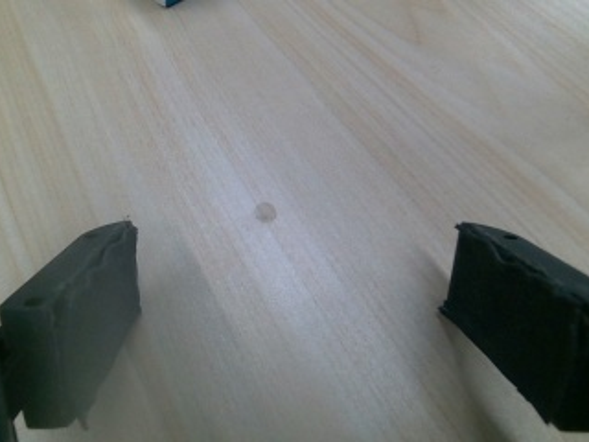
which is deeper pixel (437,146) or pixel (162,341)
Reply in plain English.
Pixel (437,146) lies farther out.
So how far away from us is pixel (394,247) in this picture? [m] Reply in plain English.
Its depth is about 0.113 m.
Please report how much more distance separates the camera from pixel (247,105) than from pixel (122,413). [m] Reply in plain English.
0.048 m farther.
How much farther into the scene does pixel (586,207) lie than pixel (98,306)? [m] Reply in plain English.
My estimate is 0.055 m.
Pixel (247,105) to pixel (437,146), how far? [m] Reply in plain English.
Just about 0.063 m.
